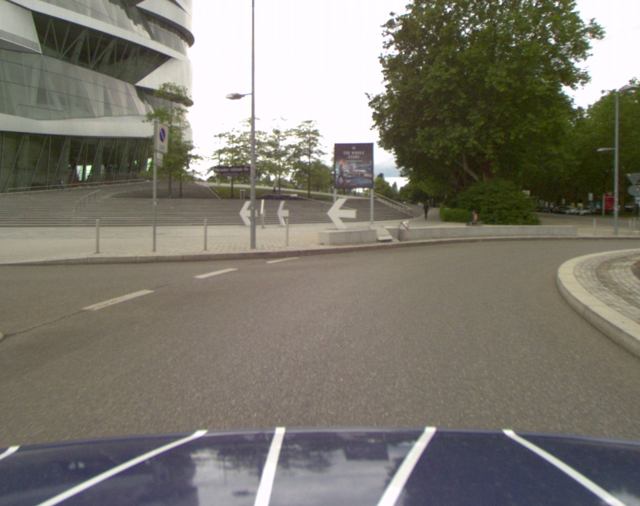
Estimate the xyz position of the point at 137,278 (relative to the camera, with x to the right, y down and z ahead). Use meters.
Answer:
(-4.11, 0.55, 9.77)

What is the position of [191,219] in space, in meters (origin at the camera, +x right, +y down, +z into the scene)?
(-10.02, -2.66, 33.59)

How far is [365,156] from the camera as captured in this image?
35.0 meters

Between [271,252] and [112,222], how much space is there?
67.5 ft

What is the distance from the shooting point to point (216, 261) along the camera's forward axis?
39.7 ft

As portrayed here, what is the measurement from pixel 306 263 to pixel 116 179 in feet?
205

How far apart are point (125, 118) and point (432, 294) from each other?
232ft

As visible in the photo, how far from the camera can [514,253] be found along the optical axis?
17.6 meters

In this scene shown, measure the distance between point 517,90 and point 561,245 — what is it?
21673 mm

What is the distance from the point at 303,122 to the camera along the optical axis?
189 feet

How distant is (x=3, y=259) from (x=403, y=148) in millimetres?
38360

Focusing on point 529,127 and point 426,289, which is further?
point 529,127

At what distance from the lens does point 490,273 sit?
11.9 m

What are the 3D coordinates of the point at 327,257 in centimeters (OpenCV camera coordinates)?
(20, 11, 1472)

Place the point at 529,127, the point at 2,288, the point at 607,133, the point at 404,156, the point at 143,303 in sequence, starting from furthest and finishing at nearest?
the point at 607,133, the point at 404,156, the point at 529,127, the point at 2,288, the point at 143,303

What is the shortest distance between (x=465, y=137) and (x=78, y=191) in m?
43.4

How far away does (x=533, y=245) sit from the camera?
72.2 ft

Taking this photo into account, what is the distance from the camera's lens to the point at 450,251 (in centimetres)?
1818

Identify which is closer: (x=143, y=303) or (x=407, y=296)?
(x=143, y=303)

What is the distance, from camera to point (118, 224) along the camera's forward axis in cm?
2940

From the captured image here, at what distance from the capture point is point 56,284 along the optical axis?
29.8 ft

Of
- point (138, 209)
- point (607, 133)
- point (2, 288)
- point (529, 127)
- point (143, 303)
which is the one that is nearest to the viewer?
point (143, 303)

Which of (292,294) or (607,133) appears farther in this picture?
(607,133)
